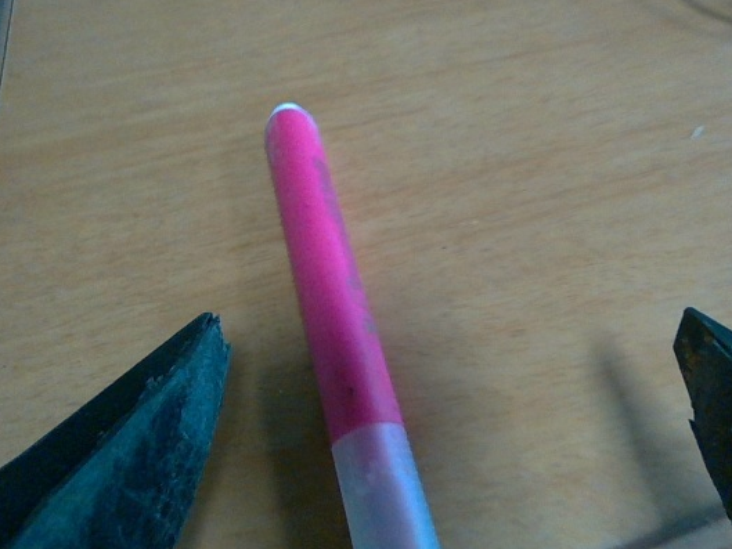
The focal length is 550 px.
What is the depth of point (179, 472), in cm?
8.5
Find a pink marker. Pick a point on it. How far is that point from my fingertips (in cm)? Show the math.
Where the fingertips would meet: pixel (438, 342), depth: about 10.2 cm
Pink marker: pixel (385, 505), depth: about 9.7 cm
Ahead = object depth - fingertip depth = 9.7 - 10.2 = -0.5 cm
Right of the fingertips: about -1.0 cm
Down from the fingertips: about 2.8 cm
Distance = sqrt(ahead^2 + right^2 + down^2) = sqrt((-0.5)^2 + (-1.0)^2 + 2.8^2) = 3.0 cm
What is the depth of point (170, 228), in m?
0.152
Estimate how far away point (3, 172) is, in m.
0.165
